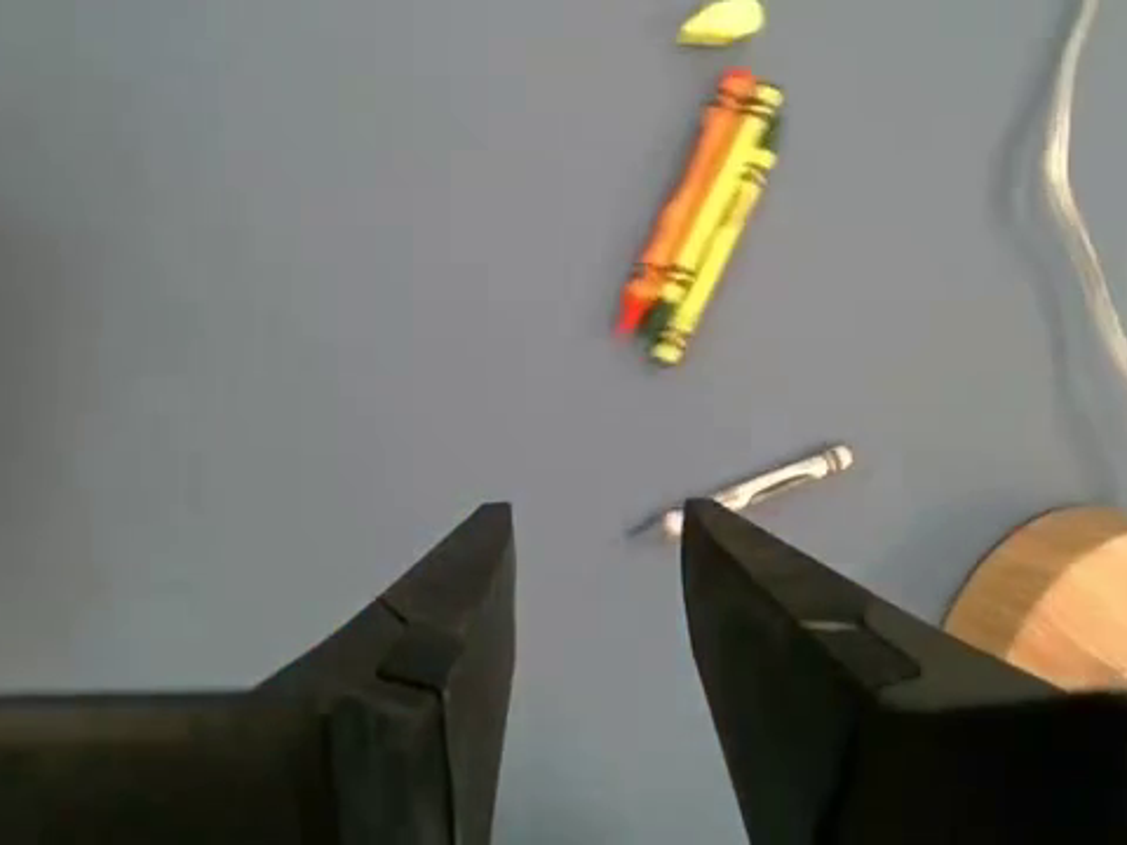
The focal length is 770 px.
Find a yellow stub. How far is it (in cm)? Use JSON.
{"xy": [705, 34], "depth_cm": 24.1}
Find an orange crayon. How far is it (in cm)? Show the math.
Position in the image: (738, 83)
Edge pixels: (625, 333), (744, 68)
Apparent size = √((744 − 625)² + (333 − 68)²) = 290 px
Actual size ≈ 9.4 cm
Distance from the camera = focal length × actual size / apparent size = 770 × 9.4 / 290 = 25.0 cm
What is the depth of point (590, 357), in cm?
25.7
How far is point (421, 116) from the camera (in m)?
0.227
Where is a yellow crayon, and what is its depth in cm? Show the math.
Position in the image: (679, 327)
Edge pixels: (662, 363), (768, 151)
Apparent size = √((768 − 662)² + (363 − 151)²) = 237 px
Actual size ≈ 7.8 cm
Distance from the camera = focal length × actual size / apparent size = 770 × 7.8 / 237 = 25.3 cm
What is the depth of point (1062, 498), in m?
0.339
